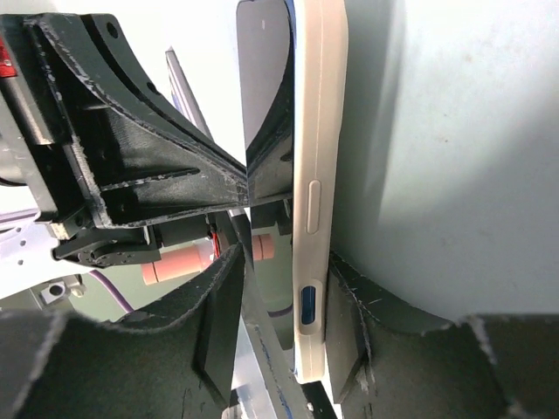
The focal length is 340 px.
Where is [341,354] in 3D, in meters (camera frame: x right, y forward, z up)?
(0.015, 0.087, -0.037)

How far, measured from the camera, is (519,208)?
64 mm

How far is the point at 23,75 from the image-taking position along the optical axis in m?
0.134

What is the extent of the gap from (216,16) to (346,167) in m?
0.176

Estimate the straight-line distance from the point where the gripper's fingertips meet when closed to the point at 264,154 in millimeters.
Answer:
42

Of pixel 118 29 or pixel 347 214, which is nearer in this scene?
pixel 347 214

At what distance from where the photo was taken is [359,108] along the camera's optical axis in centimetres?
10.5

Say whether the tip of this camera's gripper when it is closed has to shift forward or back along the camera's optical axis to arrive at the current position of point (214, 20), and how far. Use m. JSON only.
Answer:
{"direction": "forward", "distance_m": 0.089}

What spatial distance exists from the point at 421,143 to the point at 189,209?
0.130 metres

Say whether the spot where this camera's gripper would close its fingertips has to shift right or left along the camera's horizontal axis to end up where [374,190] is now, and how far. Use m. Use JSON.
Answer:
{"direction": "right", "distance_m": 0.030}

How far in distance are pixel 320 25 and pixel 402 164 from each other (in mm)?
41

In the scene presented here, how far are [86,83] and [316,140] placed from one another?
11.0 cm

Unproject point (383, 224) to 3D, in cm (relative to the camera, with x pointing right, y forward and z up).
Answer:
(3.1, 10.6, -0.4)

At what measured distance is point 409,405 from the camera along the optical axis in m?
0.051

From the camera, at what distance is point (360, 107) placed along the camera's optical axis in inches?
4.10

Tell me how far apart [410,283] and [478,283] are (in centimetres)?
2.4

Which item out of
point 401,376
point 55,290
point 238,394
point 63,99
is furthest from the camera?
point 55,290

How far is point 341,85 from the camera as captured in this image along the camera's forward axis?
87 millimetres

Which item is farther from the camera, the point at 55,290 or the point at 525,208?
the point at 55,290

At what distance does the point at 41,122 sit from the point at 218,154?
7.7 centimetres

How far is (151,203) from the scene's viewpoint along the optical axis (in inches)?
7.25

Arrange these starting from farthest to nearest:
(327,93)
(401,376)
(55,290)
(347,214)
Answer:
(55,290) → (347,214) → (327,93) → (401,376)

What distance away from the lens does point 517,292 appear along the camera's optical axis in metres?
0.068

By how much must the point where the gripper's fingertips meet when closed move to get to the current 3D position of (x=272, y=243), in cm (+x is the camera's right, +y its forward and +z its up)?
(-0.4, 1.1, 0.2)

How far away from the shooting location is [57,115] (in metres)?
0.148

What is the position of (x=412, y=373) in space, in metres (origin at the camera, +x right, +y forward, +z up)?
(0.019, 0.050, -0.024)

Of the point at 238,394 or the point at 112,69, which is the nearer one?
the point at 112,69
